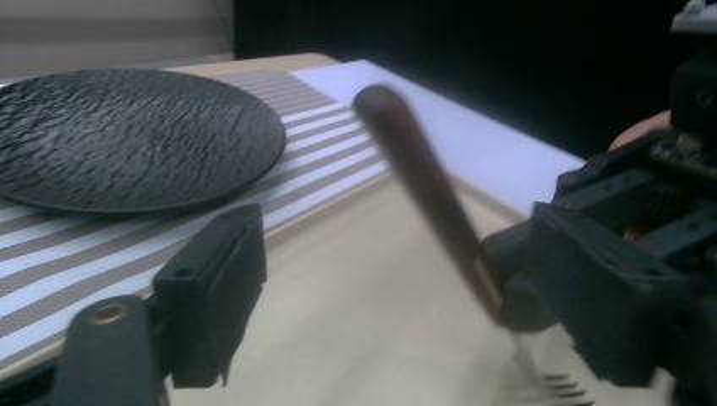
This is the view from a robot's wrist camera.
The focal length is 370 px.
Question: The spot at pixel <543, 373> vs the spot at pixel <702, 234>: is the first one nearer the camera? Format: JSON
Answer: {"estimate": false}

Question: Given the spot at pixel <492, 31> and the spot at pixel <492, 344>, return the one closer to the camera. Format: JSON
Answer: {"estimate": "spot at pixel <492, 344>"}

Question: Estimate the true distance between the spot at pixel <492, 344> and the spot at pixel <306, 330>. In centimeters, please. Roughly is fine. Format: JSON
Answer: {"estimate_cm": 11}

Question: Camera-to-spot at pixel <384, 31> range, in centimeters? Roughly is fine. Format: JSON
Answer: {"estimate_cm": 87}

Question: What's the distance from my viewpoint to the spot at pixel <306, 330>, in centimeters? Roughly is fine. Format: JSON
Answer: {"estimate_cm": 19}

